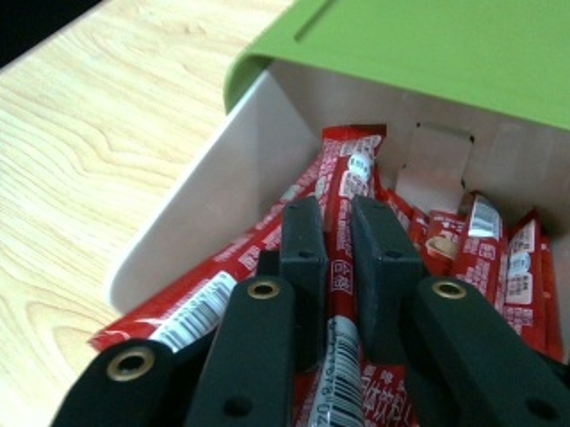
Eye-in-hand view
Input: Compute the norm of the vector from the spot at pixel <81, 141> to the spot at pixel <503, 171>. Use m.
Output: Roughly 0.308 m.
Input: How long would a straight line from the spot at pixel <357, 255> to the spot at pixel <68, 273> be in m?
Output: Roughly 0.222 m.
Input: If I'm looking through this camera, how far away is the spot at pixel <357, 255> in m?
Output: 0.095 m, roughly.
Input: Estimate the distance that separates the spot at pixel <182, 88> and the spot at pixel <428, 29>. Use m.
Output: roughly 0.254 m
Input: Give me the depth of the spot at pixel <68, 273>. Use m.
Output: I'd estimate 0.250 m.
